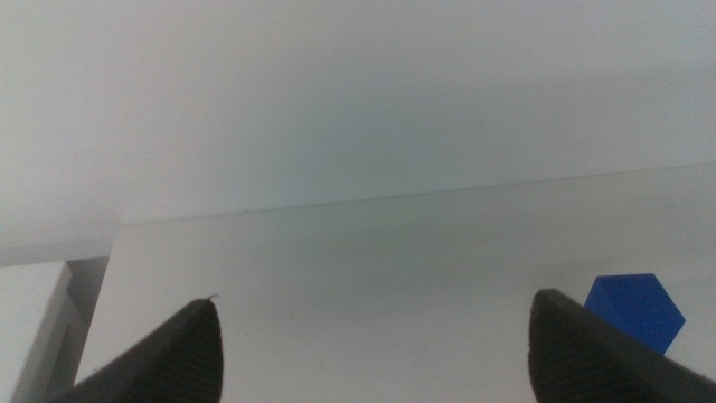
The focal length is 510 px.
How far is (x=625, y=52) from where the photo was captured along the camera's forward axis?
648mm

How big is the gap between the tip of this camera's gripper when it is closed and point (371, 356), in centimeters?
43.7

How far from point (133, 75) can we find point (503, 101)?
0.453m

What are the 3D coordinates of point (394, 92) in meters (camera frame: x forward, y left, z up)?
(0.634, -0.046, 0.137)

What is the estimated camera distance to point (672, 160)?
2.559 feet

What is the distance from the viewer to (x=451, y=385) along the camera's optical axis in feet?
1.673

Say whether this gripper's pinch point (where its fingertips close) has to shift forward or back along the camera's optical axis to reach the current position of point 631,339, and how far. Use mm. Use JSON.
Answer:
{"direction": "back", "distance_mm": 30}

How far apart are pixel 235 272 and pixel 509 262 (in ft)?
1.128

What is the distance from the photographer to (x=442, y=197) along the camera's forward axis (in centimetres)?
74.2

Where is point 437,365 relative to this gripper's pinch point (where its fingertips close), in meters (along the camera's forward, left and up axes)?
(0.409, -0.080, -0.139)

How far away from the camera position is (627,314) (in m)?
0.412

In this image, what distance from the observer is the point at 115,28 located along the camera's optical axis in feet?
1.766

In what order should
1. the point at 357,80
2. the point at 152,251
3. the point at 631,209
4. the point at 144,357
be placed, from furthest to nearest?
the point at 631,209 → the point at 152,251 → the point at 357,80 → the point at 144,357

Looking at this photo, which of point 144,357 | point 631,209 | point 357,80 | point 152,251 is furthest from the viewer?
point 631,209

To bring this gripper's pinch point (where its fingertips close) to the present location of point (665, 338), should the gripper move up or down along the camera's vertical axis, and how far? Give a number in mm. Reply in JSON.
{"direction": "down", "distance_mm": 81}

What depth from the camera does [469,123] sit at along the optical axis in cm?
67.9

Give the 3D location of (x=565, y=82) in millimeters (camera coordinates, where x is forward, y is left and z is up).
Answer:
(661, -270, 155)

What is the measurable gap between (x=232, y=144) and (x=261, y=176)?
60 millimetres

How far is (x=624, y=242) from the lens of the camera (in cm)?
67.0

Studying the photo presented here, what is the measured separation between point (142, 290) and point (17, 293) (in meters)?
0.149

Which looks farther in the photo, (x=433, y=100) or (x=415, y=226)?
(x=415, y=226)

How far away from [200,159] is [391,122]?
25.0 cm

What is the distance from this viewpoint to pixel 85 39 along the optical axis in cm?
54.1

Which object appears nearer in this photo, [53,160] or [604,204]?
[53,160]

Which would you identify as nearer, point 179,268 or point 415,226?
point 179,268

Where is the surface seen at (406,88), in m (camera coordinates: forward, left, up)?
(0.633, -0.061, 0.141)

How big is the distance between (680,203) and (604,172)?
10.9cm
